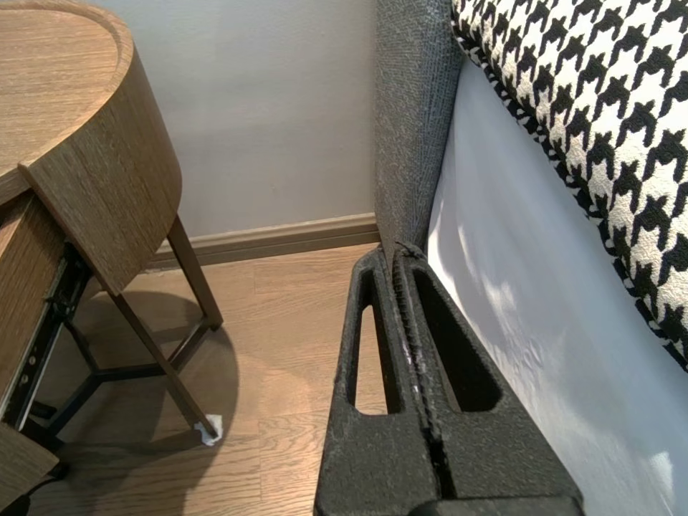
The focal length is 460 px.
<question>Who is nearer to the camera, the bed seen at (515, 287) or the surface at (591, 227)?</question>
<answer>The surface at (591, 227)</answer>
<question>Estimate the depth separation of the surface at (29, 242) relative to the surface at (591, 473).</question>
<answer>Approx. 2.1 inches</answer>
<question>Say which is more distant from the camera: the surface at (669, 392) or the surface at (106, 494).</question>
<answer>The surface at (106, 494)</answer>
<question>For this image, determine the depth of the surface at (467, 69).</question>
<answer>Approx. 15.3 inches</answer>
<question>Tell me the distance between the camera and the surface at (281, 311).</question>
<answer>Approx. 38.6 inches</answer>
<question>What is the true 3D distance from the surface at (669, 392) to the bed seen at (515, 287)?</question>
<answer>Approx. 5.3 inches</answer>
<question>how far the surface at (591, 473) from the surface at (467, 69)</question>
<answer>Approx. 12.1 inches</answer>
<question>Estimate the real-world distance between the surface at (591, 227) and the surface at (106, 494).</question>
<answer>Approx. 32.2 inches</answer>
